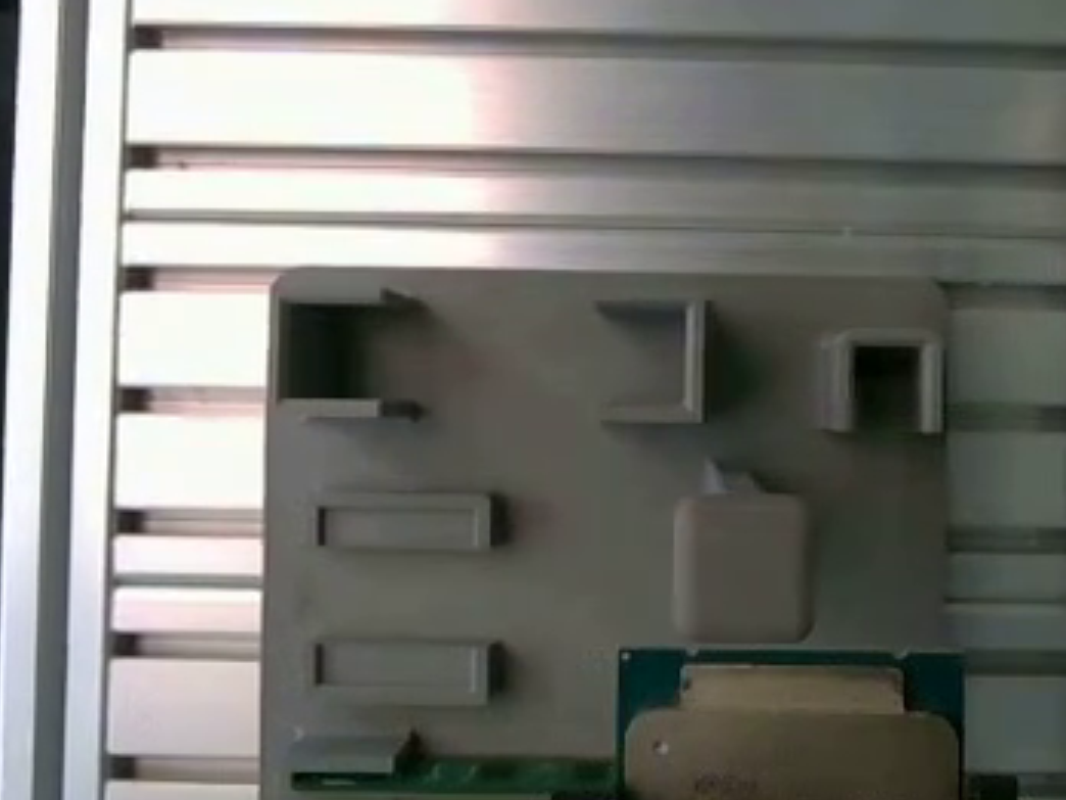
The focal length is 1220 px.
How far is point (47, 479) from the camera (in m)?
0.396
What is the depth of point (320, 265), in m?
0.399
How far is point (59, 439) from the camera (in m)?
0.399
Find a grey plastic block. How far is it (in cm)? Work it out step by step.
Location: (883, 378)
Opposite edges: (822, 381), (941, 381)
Apparent size = 941 − 822 = 119 px
Physical size ≈ 3.5 cm
Depth = focal length × physical size ÷ apparent size = 1220 × 3.5 ÷ 119 = 35.9 cm
